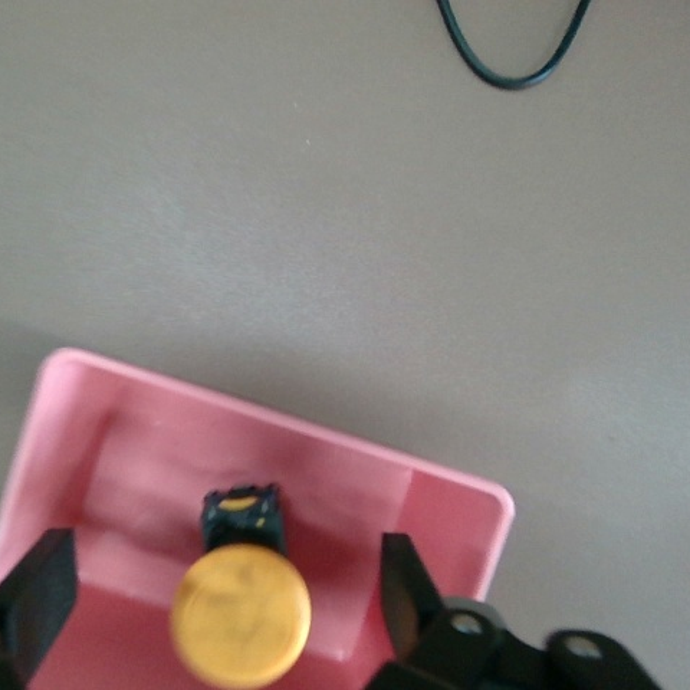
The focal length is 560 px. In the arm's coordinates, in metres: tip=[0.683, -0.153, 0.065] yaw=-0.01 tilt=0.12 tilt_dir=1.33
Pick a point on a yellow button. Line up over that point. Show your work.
Yellow button: at (242, 604)
Spot straight below the gripper: (232, 549)
Gap right in the picture ≈ 0.002 m
Gap up in the picture ≈ -0.013 m
Picture right, in the arm's axes = (cos(yaw), sin(yaw)) = (cos(-0.01), sin(-0.01)) = (1.000, -0.010)
Picture up, in the arm's axes = (-sin(yaw), cos(yaw)) = (0.010, 1.000)
Move = gap right × picture right + gap up × picture up = 0.002 × (1.000, -0.010) + (-0.013) × (0.010, 1.000) = (0.002, -0.013) m
New position = tip + move = (0.683, -0.153) + (0.002, -0.013) = (0.685, -0.166) m
Distance to move = √(0.002² + (-0.013)²) = 0.013 m
Lined up to begin with (within 0.02 m)? 0.013 < 0.02, so yes
